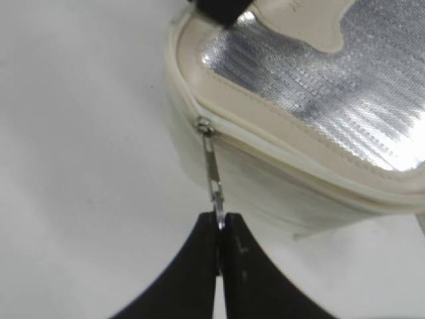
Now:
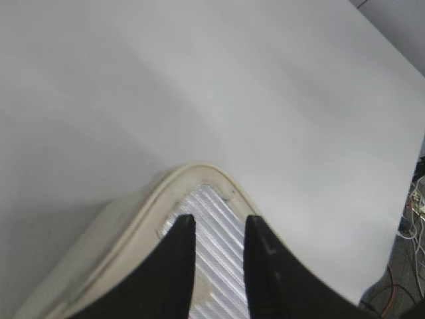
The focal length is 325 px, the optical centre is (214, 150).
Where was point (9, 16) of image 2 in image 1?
out of view
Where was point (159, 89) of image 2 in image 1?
out of view
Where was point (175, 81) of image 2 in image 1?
out of view
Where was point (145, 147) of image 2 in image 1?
out of view
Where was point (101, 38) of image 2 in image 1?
out of view
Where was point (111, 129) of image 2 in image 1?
out of view
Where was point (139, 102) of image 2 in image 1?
out of view
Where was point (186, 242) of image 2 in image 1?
on the gripper
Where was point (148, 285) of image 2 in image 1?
on the gripper
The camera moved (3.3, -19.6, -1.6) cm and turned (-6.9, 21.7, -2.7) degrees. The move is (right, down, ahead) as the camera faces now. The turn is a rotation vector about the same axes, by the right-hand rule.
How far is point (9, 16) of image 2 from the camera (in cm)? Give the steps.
In image 1: out of view, so can't triangulate
Depth by eye ≈ 23.7 cm
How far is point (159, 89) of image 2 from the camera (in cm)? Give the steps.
In image 1: out of view, so can't triangulate
Depth by eye ≈ 27.0 cm
